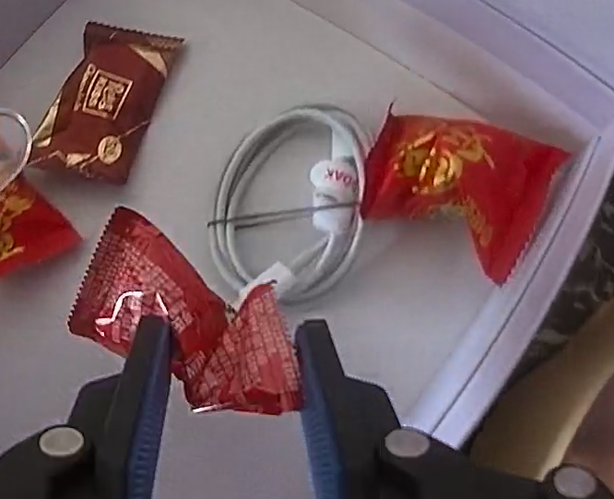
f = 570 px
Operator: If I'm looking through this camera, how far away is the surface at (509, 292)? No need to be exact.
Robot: 16 cm.
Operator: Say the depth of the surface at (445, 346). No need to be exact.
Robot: 18 cm.
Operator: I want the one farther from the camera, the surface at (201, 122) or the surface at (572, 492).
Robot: The surface at (201, 122).
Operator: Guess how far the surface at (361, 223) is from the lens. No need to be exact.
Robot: 18 cm.
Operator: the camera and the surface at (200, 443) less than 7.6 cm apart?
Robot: No.
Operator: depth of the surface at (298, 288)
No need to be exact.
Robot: 17 cm.
